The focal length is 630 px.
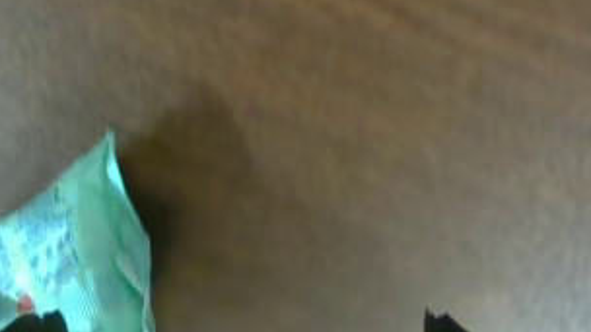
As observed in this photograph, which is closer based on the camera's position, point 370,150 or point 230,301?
point 370,150

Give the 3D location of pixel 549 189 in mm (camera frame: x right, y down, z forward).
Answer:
(62, 5, 162)

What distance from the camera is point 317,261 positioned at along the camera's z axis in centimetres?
17.8

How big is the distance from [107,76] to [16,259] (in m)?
0.055

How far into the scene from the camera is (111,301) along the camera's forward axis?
0.486 ft

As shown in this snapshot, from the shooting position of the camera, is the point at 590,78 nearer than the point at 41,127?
Yes

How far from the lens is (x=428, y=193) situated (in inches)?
6.57

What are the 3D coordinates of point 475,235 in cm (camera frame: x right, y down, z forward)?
(4.6, 1.8, 16.9)

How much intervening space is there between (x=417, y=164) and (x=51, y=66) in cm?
10.3

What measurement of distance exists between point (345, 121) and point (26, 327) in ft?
0.326

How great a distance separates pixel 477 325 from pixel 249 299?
6.2 centimetres

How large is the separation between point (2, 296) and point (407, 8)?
129 mm

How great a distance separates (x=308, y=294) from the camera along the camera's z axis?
0.182m

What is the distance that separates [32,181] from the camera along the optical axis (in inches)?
7.19

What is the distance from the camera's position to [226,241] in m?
0.180

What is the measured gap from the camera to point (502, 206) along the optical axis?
0.165 m

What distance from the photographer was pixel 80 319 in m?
0.150

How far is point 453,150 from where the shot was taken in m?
0.162

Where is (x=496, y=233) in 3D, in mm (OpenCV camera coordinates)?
(51, 17, 168)
